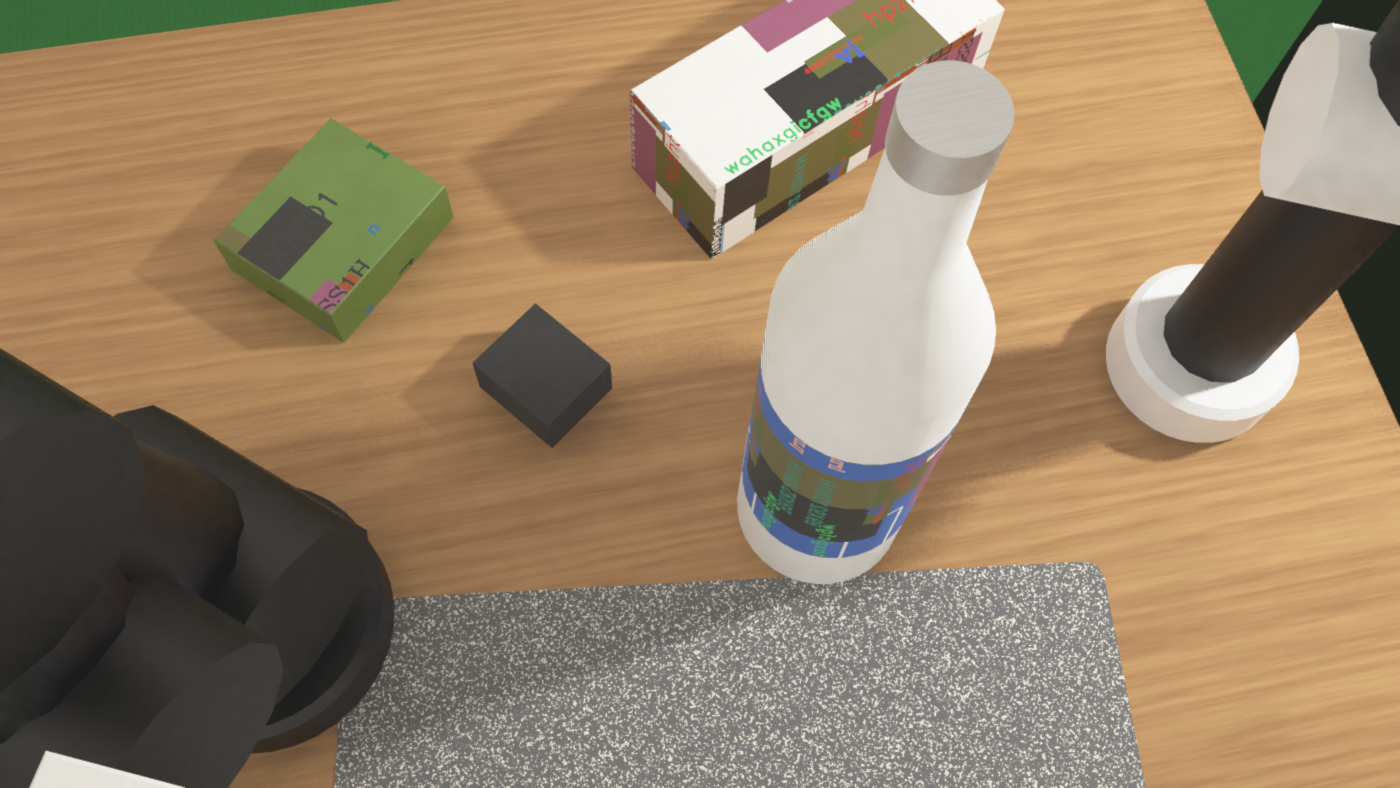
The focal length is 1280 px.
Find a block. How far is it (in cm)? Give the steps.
Position in the image: (543, 375)
Edge pixels: (500, 337), (587, 411)
Size in the image = √((587 − 500)² + (411 − 337)²) = 114 px
Real size ≈ 5.3 cm
Depth = focal length × real size / size in the image = 1280 × 5.3 / 114 = 59.5 cm
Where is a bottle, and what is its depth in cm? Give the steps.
Position in the image: (876, 340)
Edge pixels: (783, 268), (982, 375)
Size in the image = √((982 − 783)² + (375 − 268)²) = 226 px
Real size ≈ 7.3 cm
Depth = focal length × real size / size in the image = 1280 × 7.3 / 226 = 41.3 cm
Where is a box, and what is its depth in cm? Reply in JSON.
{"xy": [788, 105], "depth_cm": 61.2}
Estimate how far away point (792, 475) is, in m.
0.480
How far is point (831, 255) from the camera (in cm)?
39.5
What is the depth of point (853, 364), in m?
0.400
